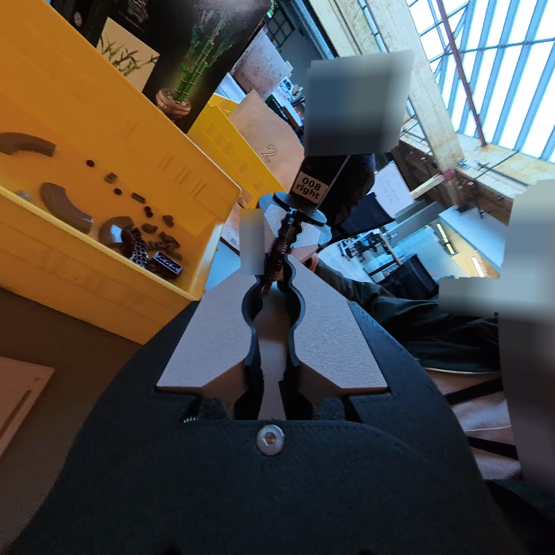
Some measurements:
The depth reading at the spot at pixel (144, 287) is 0.15 metres.
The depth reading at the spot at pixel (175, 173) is 0.30 metres.
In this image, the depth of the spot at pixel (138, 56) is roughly 0.29 metres.
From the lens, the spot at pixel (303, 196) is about 0.31 metres away.
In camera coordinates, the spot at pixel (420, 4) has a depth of 4.78 metres.
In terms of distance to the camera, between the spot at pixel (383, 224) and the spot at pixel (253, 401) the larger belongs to the spot at pixel (383, 224).
